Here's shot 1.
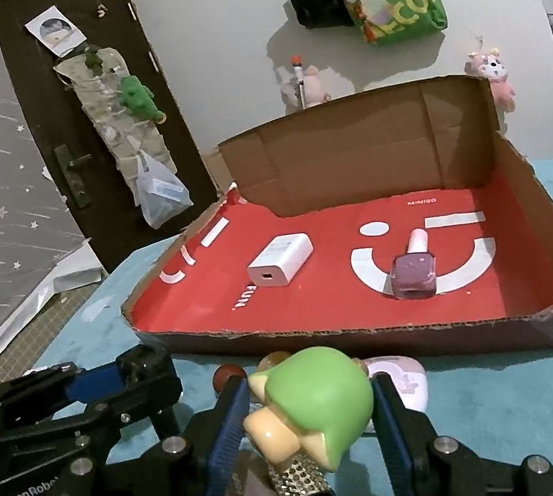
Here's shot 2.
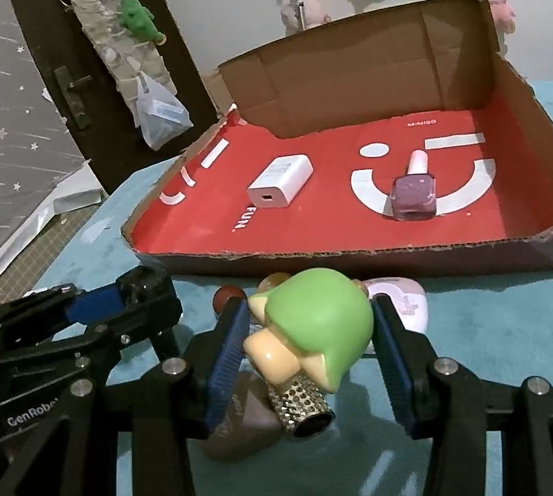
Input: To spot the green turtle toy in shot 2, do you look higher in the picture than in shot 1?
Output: yes
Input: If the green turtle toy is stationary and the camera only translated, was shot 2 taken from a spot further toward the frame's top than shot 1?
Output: no
